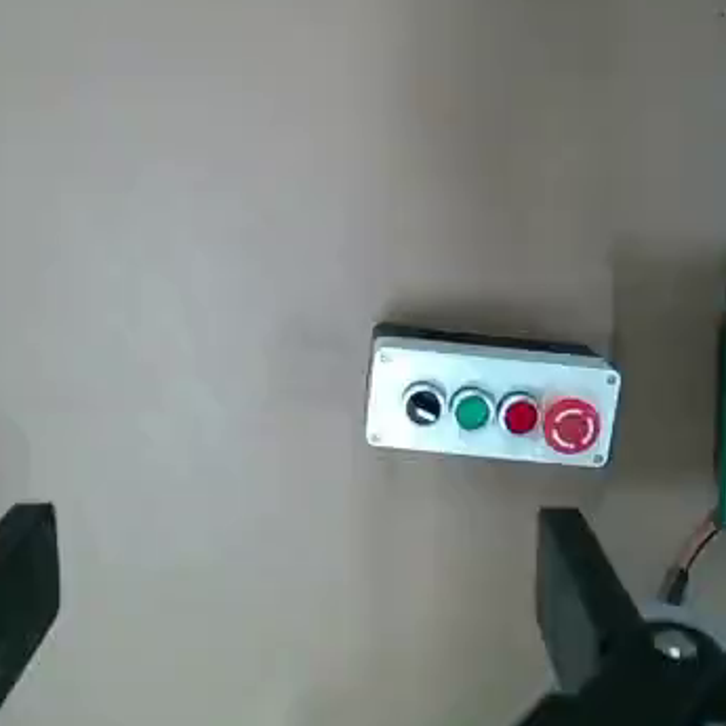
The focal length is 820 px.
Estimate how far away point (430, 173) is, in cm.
60.5
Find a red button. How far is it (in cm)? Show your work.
Position in the image: (569, 421)
Edges: (572, 398), (572, 453)
Size in pixels = 453 - 398 = 55 px
Physical size ≈ 3.6 cm
Depth = focal length · physical size / size in pixels = 820 · 3.6 / 55 = 53.7 cm
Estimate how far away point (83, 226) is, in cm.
60.9
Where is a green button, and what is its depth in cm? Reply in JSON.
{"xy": [472, 407], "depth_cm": 55.3}
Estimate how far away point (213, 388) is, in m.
0.628
